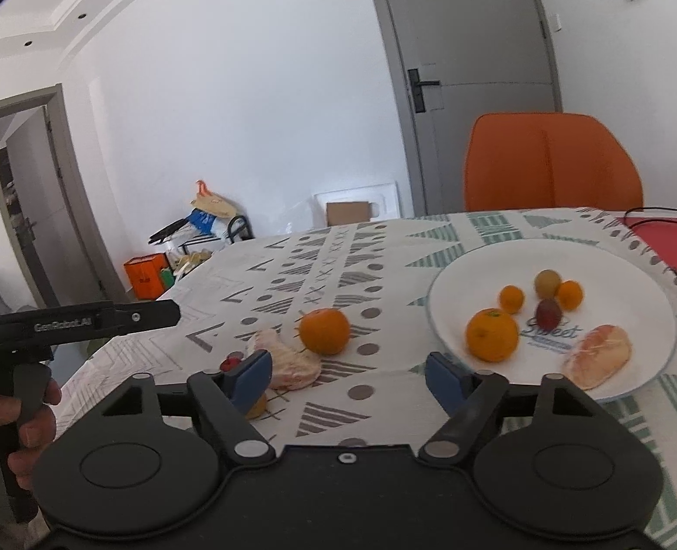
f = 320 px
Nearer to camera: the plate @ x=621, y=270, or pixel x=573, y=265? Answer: the plate @ x=621, y=270
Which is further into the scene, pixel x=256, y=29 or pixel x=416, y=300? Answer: pixel x=256, y=29
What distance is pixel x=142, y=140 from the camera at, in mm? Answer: 1801 mm
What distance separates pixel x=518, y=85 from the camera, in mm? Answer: 1216 mm
